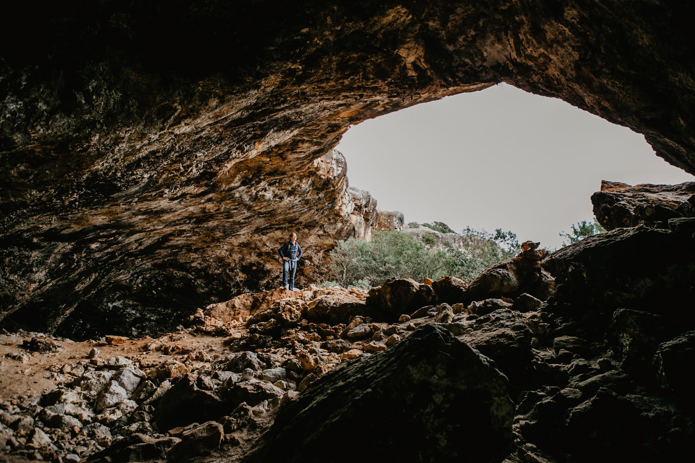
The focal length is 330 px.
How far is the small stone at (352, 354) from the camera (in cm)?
435.2
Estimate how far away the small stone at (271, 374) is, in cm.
398.8
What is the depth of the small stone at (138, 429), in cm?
322.3
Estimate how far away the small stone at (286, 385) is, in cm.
376.6
